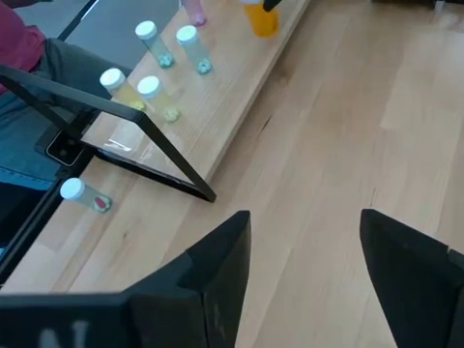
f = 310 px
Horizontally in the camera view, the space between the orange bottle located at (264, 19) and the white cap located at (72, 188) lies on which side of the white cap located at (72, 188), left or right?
right
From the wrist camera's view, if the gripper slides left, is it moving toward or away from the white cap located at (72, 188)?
toward
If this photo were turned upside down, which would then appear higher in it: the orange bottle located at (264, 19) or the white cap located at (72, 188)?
the white cap
